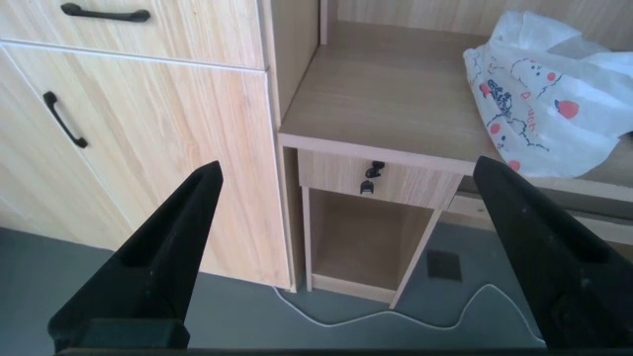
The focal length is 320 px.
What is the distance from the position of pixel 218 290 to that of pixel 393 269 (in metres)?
0.553

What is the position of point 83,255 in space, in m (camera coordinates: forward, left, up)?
(1.100, 0.789, -0.218)

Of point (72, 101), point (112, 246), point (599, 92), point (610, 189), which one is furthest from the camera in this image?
point (112, 246)

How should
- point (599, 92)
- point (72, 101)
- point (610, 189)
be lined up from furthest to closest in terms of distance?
point (72, 101)
point (610, 189)
point (599, 92)

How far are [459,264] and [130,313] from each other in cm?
118.2

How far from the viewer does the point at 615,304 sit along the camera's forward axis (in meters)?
0.070

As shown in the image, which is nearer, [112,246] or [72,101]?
[72,101]

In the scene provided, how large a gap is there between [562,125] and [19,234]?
1561 millimetres

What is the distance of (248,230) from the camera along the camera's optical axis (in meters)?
0.769

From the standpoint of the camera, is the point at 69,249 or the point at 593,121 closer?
the point at 593,121

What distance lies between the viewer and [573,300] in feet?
0.257

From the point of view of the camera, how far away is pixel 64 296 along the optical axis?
1017 millimetres

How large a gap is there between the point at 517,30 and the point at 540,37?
0.043 metres

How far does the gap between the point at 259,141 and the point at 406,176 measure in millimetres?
255

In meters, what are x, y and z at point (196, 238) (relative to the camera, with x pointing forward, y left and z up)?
(0.105, 0.039, -0.016)

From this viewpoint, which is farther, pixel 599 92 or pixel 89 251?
pixel 89 251

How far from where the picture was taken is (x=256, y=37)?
16.24 inches

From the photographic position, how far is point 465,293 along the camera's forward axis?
105.2 centimetres

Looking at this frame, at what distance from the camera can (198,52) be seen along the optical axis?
446mm

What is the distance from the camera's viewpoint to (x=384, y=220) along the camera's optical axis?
3.513ft

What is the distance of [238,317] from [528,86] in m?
0.929

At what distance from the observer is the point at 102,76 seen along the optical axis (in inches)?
19.99

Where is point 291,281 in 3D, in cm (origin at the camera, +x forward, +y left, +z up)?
(94.8, 7.3, -26.4)
